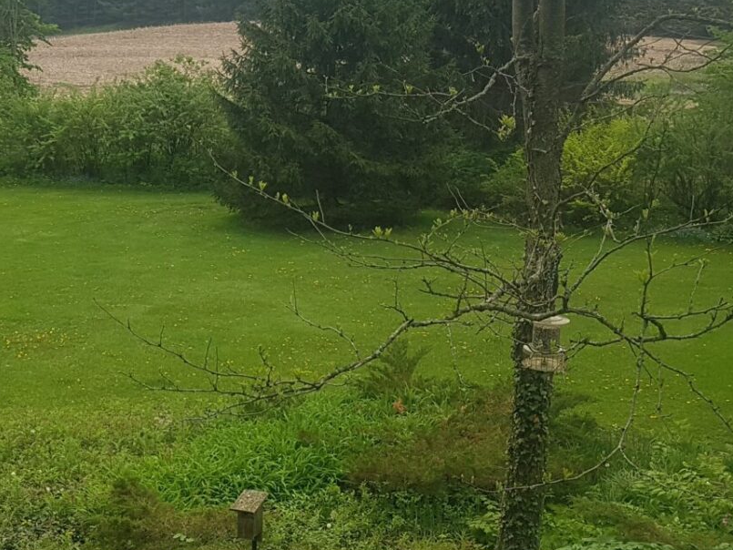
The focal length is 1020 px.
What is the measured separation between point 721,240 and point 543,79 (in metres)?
15.8

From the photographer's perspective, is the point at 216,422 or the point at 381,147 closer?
the point at 216,422

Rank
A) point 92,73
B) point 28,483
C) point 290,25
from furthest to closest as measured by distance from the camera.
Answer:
1. point 92,73
2. point 290,25
3. point 28,483

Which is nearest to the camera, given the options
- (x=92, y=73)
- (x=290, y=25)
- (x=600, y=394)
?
(x=600, y=394)

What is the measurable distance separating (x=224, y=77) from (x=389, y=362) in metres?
11.4

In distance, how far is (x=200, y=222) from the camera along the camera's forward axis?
1909 cm

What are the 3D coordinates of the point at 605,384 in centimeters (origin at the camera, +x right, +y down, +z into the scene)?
(237, 110, 1127)

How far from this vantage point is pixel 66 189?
887 inches

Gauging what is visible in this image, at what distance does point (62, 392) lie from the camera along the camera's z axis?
32.3 feet

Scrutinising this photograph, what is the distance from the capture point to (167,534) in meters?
6.27

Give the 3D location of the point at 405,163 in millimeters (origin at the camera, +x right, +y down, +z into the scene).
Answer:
(655, -2070, 19114)

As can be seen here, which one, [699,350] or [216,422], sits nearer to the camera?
[216,422]

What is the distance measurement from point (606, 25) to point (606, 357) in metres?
10.2

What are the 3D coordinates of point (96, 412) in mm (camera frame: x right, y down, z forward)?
(-2491, 1280, 9261)

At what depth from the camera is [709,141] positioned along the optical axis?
19.1m

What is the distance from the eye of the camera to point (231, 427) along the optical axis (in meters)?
8.65

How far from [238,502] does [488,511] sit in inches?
95.6

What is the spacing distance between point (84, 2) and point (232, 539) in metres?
63.7

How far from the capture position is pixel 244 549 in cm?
615

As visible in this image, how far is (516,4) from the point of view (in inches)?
183

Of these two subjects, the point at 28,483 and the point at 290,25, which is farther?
the point at 290,25

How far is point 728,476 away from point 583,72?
12.0 meters

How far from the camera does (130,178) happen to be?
921 inches
